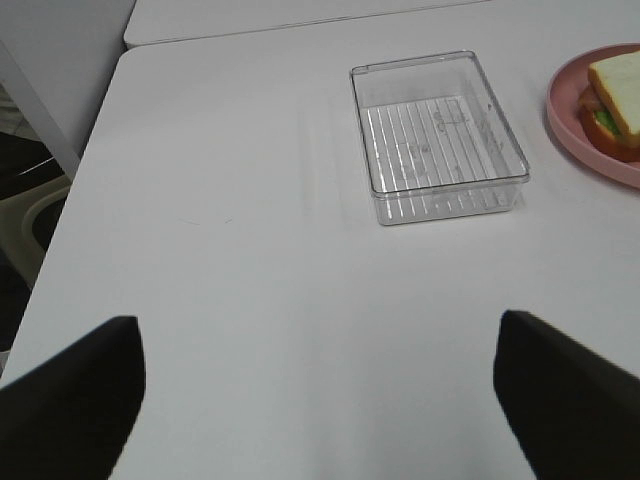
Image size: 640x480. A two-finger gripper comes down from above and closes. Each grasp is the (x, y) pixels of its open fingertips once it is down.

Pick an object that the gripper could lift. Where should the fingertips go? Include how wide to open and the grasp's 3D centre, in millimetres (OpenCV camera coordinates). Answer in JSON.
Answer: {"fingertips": [[350, 155], [377, 151]], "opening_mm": 27, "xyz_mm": [46, -66, 499]}

